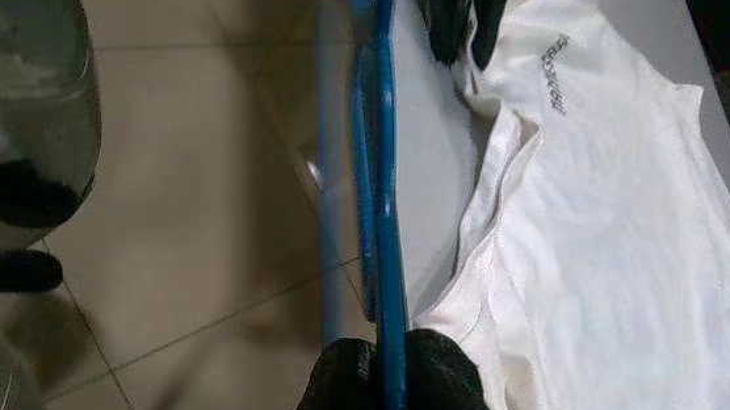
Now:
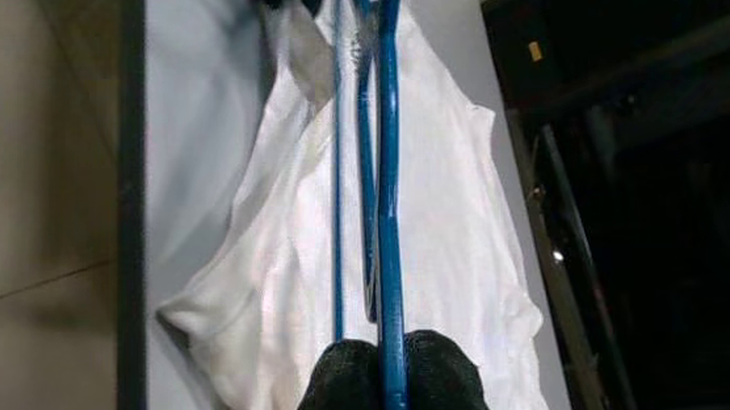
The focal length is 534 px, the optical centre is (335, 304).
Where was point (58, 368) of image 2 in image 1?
[273, 377]
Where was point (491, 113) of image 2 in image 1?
[698, 89]
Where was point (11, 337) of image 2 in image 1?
[236, 351]
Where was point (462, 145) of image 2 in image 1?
[665, 131]
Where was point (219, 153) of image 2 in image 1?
[445, 185]
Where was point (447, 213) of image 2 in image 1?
[654, 207]
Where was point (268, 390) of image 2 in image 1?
[507, 388]
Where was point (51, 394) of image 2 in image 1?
[269, 400]
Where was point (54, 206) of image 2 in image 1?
[261, 236]
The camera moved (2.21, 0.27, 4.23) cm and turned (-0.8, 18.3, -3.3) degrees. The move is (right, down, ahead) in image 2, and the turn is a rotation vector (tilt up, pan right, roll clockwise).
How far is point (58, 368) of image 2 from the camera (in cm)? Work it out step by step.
Same point in image 1: (273, 377)
Lens distortion: small
Without the rotation = (273, 377) rotated by (0.8, -18.3, 3.3) degrees = (83, 367)
Shift in x = 83 - 58 = 25 px
Pixels from centre = 83 - 335 = -252 px
Depth = (focal length * move right - pixels from centre * move ahead) / shift = (534 * 2.21 - (-252) * 4.23) / 25 = (1180.14 - (-1065.96)) / 25 = 2246.1 / 25 = 89.8 cm
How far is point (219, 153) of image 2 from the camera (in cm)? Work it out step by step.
Same point in image 1: (445, 185)
Lens distortion: small
Without the rotation = (445, 185) rotated by (0.8, -18.3, 3.3) degrees = (280, 181)
Shift in x = 280 - 219 = 61 px
Pixels from centre = 280 - 335 = -55 px
Depth = (focal length * move right - pixels from centre * move ahead) / shift = (534 * 2.21 - (-55) * 4.23) / 61 = (1180.14 - (-232.65)) / 61 = 1412.79 / 61 = 23.2 cm
